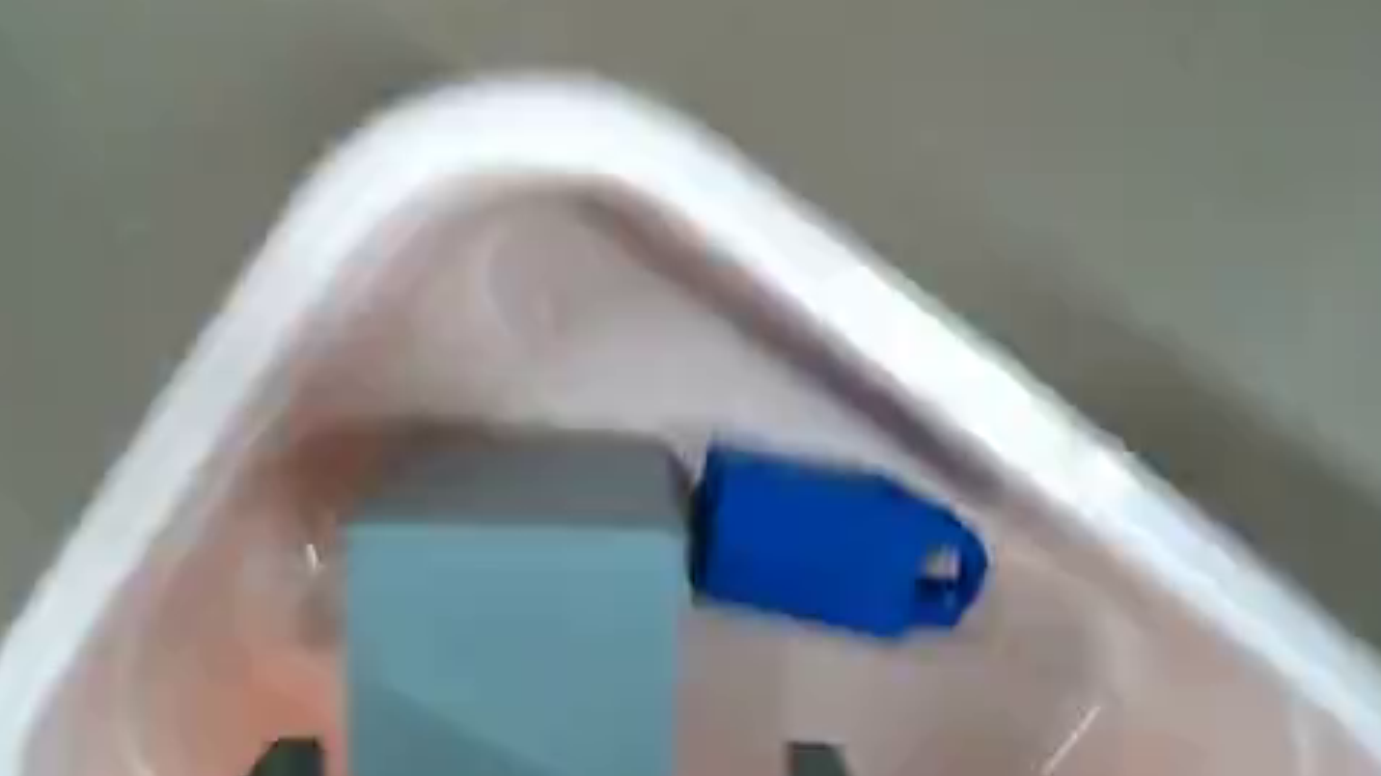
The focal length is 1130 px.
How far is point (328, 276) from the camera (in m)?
0.230
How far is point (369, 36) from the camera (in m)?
0.355
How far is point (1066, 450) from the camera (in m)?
0.236
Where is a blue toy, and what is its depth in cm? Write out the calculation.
Position in the image: (841, 548)
Edge pixels: (820, 627), (857, 469)
Size in pixels = √((857 - 820)² + (627 - 469)²) = 162 px
True size ≈ 5.1 cm
Depth = focal length × true size / size in pixels = 1130 × 5.1 / 162 = 35.6 cm
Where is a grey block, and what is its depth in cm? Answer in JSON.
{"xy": [513, 612], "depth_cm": 27.9}
